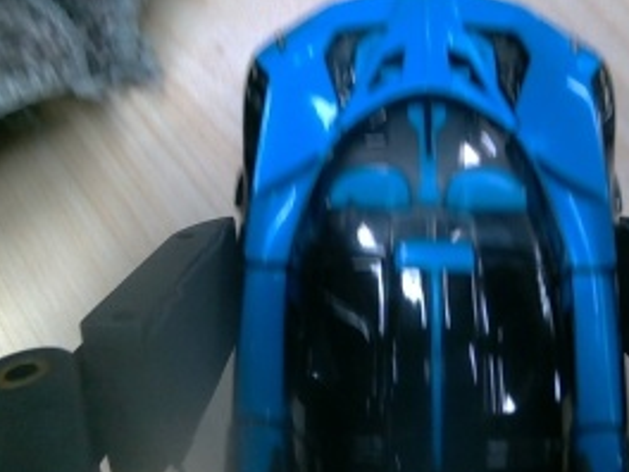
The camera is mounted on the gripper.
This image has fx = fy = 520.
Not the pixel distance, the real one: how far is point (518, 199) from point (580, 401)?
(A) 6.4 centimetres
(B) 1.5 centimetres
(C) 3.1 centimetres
(C) 3.1 centimetres

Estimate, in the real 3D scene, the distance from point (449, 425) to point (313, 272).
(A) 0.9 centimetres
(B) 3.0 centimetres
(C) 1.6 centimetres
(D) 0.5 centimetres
(B) 3.0 centimetres

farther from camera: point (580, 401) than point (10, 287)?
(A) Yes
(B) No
(B) No

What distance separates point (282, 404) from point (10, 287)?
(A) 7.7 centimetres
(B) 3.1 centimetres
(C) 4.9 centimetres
(A) 7.7 centimetres

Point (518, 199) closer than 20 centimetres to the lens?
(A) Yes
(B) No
(A) Yes

